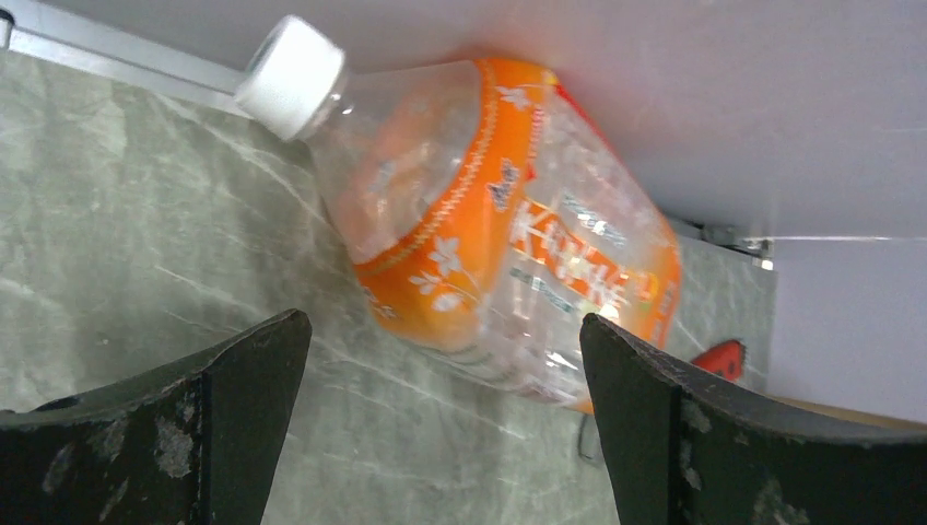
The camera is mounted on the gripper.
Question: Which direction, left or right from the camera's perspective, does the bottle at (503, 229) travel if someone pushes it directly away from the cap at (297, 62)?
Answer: Right

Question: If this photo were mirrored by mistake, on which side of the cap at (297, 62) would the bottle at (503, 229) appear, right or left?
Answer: Left

